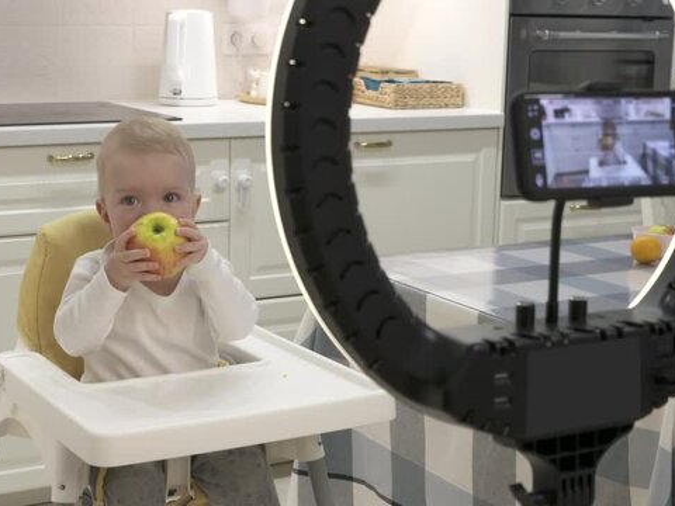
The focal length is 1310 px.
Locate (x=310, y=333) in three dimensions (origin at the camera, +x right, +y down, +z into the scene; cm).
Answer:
(-4, 13, 203)

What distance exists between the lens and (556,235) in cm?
73

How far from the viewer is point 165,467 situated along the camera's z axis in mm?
1685

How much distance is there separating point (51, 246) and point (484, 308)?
0.61 meters

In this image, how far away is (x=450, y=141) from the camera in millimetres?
3495

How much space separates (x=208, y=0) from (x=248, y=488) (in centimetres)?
227

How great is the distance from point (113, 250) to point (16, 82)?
195 cm

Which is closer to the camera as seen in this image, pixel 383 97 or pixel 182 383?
pixel 182 383

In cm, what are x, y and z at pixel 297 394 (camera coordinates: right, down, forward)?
(-5, 17, 158)

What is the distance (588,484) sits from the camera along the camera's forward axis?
740 millimetres

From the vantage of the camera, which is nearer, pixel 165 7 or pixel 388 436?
pixel 388 436

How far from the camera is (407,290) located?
1888mm

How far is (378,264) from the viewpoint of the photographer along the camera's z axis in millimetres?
673

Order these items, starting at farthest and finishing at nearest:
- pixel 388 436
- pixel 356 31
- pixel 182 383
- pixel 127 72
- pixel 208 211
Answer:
1. pixel 127 72
2. pixel 208 211
3. pixel 388 436
4. pixel 182 383
5. pixel 356 31

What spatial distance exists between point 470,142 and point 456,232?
9.9 inches

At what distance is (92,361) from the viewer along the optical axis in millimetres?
1749

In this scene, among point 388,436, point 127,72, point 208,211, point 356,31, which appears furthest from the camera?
point 127,72

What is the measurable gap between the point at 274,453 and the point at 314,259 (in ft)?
3.73

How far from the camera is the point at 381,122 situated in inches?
131

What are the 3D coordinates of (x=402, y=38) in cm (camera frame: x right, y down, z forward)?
(20, -66, 404)

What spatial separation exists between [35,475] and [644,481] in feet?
6.20

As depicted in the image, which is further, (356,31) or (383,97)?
(383,97)

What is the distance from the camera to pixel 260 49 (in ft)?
12.7
